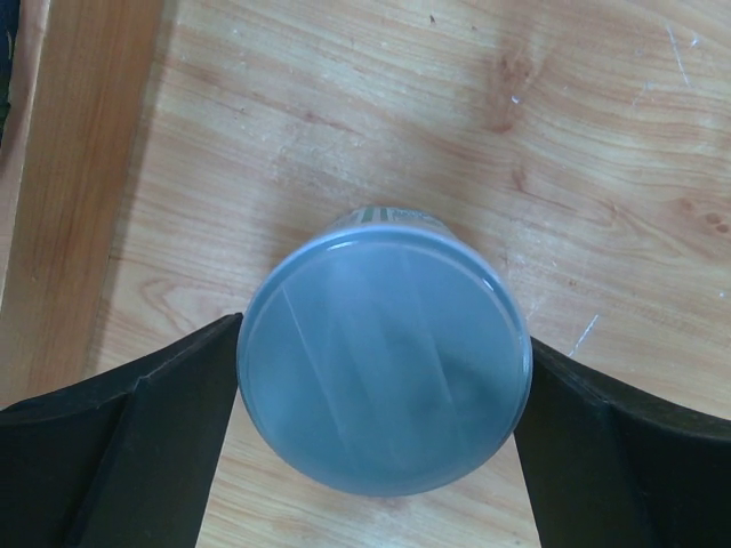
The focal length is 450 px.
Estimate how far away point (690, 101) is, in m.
0.149
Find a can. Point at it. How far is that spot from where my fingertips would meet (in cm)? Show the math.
Where the fingertips would meet: pixel (370, 333), depth ≈ 14.9 cm
Can: pixel (384, 360), depth ≈ 9.9 cm
Ahead = object depth − fingertip depth = 9.9 − 14.9 = -5.0 cm
Right of the fingertips ≈ 0.3 cm
Down from the fingertips ≈ 0.0 cm
Distance = √(ahead² + right² + down²) = √((-5.0)² + 0.3² + 0.0²) = 5.0 cm
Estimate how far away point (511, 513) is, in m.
0.190
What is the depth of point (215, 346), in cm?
12.6
